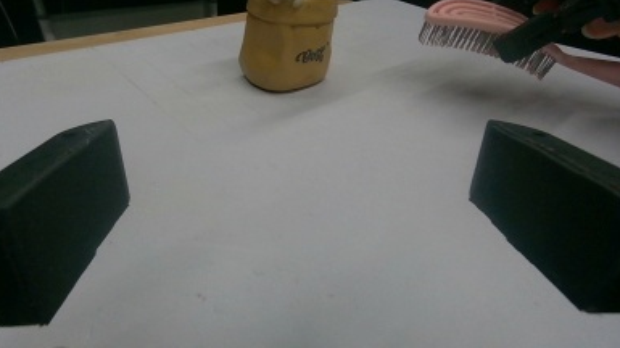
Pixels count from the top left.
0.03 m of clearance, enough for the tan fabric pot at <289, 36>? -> nope
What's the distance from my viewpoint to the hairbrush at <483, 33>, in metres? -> ~0.294 m
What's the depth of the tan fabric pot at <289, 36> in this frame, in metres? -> ~0.281 m
